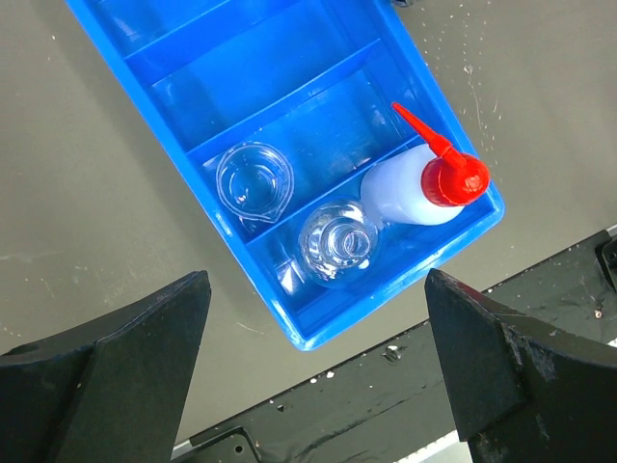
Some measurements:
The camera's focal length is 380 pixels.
Estimate the camera's range to the spot at (411, 240). I need it in cm. Answer in JSON.
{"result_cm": 34.8}
Estimate the camera's range to the spot at (42, 258). I need it in cm. Answer in JSON.
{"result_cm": 32.7}
Estimate the camera's range to the spot at (80, 94). I need it in cm. Answer in JSON.
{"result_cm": 32.7}
